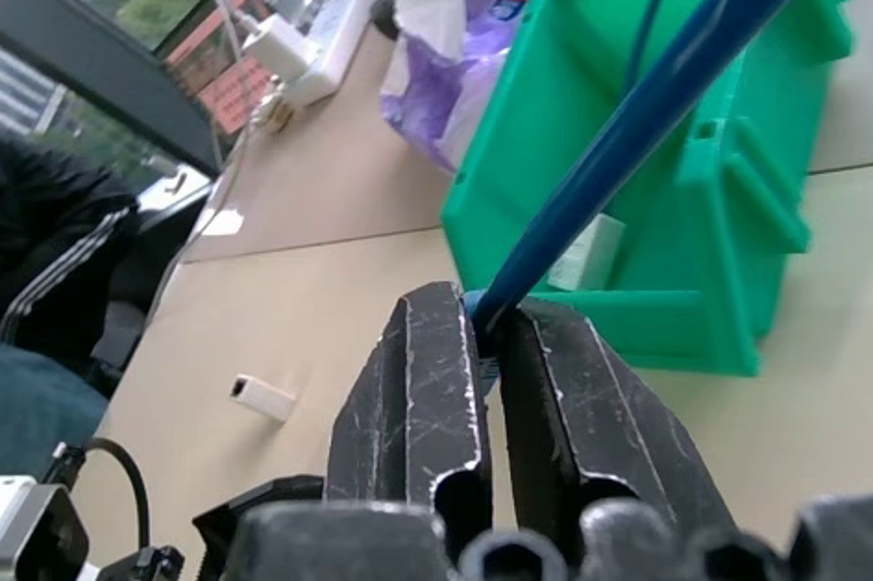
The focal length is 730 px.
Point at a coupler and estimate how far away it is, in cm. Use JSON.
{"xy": [261, 395], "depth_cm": 44.0}
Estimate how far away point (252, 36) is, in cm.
63.8
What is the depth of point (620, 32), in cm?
32.7
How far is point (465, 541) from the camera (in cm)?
6.5
